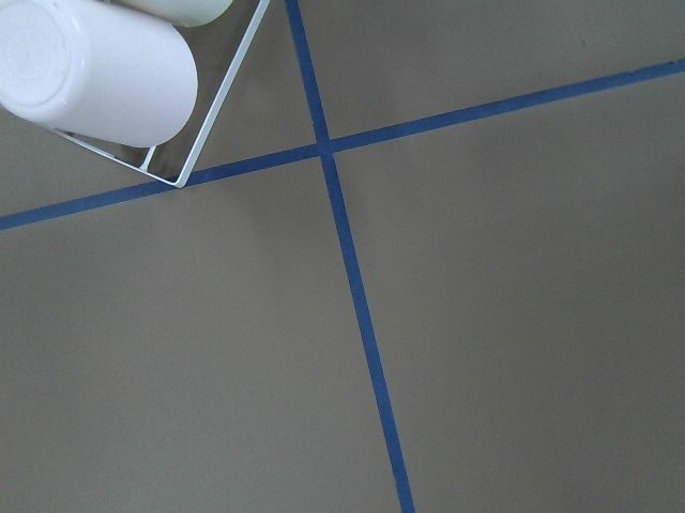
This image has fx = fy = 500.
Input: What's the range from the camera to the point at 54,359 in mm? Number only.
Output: 378
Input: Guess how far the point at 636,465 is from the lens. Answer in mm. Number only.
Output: 371
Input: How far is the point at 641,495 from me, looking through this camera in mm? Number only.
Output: 371
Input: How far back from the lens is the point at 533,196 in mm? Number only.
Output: 371
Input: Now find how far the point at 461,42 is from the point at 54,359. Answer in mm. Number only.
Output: 390
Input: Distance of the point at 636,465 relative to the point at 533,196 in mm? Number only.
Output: 216
